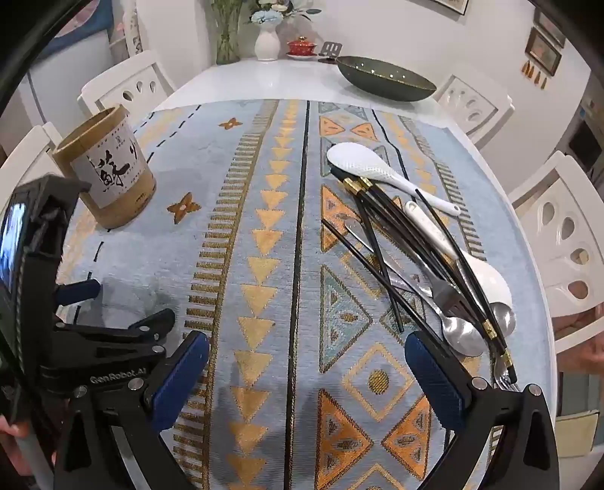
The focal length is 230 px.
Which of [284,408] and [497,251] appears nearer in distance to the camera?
[284,408]

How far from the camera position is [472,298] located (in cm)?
17.3

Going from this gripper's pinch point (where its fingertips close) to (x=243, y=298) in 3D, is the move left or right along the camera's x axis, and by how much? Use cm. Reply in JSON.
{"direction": "left", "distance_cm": 4.8}

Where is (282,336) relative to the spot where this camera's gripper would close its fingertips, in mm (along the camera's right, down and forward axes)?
(-16, 15, 37)

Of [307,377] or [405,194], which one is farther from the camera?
[405,194]

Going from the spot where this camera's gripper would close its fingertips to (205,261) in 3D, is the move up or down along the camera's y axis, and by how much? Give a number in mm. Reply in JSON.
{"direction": "up", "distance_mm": 41}

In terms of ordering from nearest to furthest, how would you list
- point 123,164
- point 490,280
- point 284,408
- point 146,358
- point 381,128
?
point 146,358 < point 284,408 < point 123,164 < point 490,280 < point 381,128

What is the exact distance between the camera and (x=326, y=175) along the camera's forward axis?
9.89 inches

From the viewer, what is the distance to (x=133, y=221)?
20.9cm

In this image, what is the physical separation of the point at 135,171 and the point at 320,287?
0.228 meters

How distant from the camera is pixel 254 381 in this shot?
0.490 ft

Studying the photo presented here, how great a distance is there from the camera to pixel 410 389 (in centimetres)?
14.9

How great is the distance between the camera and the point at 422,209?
0.775ft

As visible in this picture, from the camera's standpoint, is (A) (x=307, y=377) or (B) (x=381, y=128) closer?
(A) (x=307, y=377)

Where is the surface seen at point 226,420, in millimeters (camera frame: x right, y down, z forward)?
(-55, 110, 133)

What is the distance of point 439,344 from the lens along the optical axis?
0.542ft

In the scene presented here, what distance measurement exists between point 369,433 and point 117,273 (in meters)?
0.266

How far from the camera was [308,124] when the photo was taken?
1.055 feet

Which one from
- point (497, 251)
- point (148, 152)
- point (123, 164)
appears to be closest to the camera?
point (123, 164)

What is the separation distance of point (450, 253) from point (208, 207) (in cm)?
25.4

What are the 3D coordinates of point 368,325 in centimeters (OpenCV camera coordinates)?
(5.1, 4.7, 17.4)

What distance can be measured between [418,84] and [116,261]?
742 millimetres

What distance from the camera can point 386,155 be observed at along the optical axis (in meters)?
0.277

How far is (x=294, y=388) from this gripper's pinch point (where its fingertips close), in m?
0.054

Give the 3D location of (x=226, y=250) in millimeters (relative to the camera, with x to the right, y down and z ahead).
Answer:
(-68, -14, 197)

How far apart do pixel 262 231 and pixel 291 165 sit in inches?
3.98

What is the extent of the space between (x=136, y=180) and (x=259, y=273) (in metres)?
0.176
